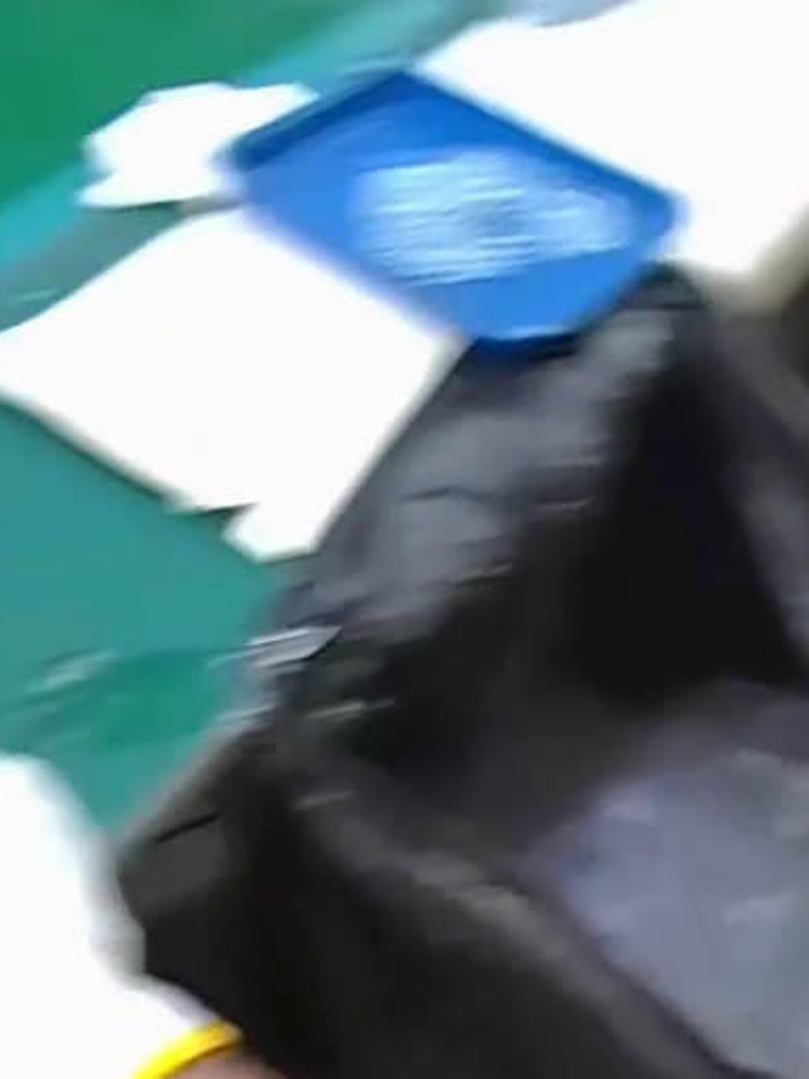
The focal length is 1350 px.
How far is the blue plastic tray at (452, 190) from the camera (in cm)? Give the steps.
Opposite edges: (266, 126), (624, 294)
True size ≈ 20.5 cm
Apparent size = √((624 - 266)² + (294 - 126)²) = 395 px
Depth = focal length × true size / apparent size = 1350 × 20.5 / 395 = 70.1 cm
